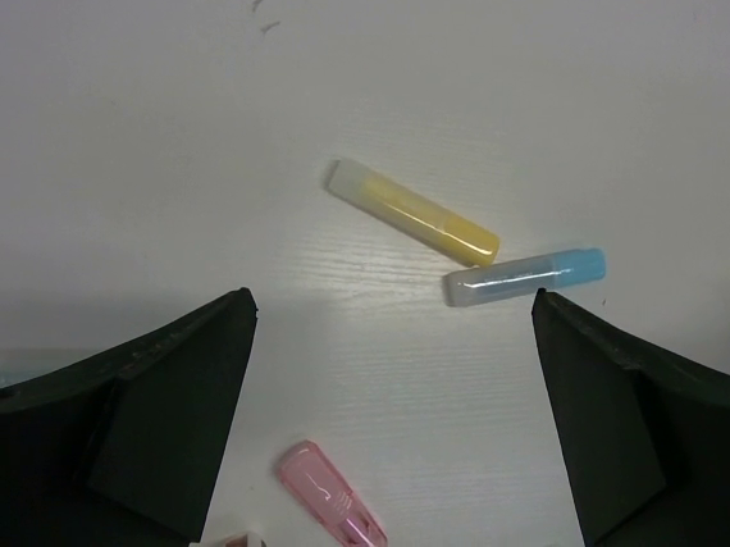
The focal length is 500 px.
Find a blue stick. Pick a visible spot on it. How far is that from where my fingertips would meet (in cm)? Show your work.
Where the fingertips would meet: at (391, 302), depth ≈ 14.9 cm
Blue stick: at (525, 276), depth ≈ 34.4 cm
Ahead = object depth - fingertip depth = 34.4 - 14.9 = 19.5 cm
Right of the fingertips ≈ 8.3 cm
Down from the fingertips ≈ 0.6 cm
Distance = sqrt(ahead^2 + right^2 + down^2) = sqrt(19.5^2 + 8.3^2 + 0.6^2) = 21.2 cm
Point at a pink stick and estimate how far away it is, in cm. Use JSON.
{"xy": [331, 509], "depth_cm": 29.1}
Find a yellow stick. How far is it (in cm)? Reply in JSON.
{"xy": [413, 212], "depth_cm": 31.8}
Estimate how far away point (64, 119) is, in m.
0.269
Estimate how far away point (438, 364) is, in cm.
32.9
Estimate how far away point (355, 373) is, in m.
0.310
